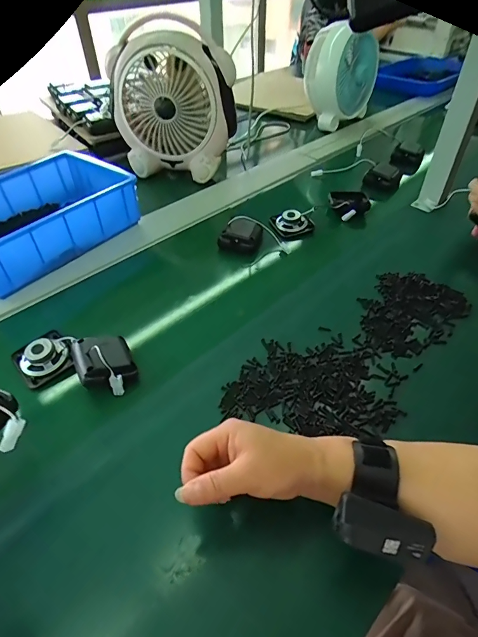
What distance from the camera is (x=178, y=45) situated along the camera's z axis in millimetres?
698

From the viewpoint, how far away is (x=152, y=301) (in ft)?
3.693

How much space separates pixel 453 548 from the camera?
0.304 metres

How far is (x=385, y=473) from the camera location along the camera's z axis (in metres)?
0.309

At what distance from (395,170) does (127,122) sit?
1.868ft

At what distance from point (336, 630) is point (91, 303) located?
92.8 centimetres

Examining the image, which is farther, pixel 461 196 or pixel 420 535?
pixel 461 196

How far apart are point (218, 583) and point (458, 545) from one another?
0.214 m

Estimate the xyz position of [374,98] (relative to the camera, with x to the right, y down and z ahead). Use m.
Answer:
(0.488, -0.794, 1.400)

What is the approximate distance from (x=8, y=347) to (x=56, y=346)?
53.9 cm

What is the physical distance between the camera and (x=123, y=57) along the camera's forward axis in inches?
28.95

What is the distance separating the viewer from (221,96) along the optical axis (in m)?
0.739

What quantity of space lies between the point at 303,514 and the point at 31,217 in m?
0.690

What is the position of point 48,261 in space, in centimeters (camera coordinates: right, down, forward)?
(-29.6, -8.8, 60.4)

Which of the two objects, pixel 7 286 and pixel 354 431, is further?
pixel 7 286

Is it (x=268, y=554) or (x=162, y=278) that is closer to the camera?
(x=268, y=554)

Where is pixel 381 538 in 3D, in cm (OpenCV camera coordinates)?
(10.1, 15.7, 27.7)

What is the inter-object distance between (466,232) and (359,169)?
32.5 centimetres

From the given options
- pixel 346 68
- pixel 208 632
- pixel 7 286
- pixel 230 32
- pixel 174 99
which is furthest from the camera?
pixel 230 32

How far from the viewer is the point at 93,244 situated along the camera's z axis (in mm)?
656

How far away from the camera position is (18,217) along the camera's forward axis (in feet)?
2.348

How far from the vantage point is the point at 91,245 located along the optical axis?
2.141 ft

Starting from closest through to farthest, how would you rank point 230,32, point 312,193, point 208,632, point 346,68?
point 208,632, point 346,68, point 312,193, point 230,32
